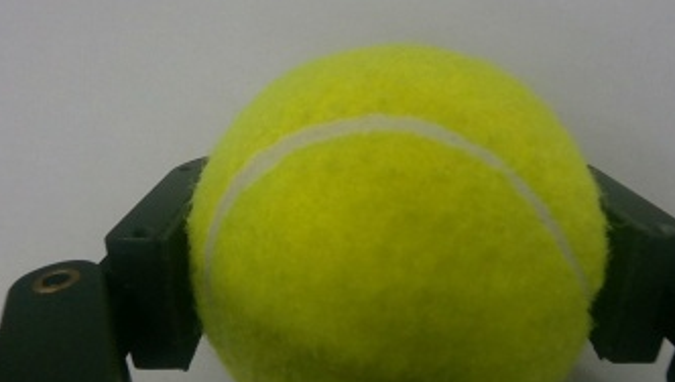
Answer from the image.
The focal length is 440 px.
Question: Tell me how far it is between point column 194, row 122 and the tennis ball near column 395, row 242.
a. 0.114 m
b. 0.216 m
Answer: a.

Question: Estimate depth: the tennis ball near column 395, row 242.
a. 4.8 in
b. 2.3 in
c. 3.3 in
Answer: b.

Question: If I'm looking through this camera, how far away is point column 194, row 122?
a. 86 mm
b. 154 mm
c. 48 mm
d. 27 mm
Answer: b.

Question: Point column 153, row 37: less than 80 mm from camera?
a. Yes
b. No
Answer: b.

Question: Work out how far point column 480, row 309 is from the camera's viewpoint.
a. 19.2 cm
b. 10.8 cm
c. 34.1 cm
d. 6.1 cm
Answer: d.

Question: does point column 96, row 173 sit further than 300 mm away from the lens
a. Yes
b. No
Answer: b.

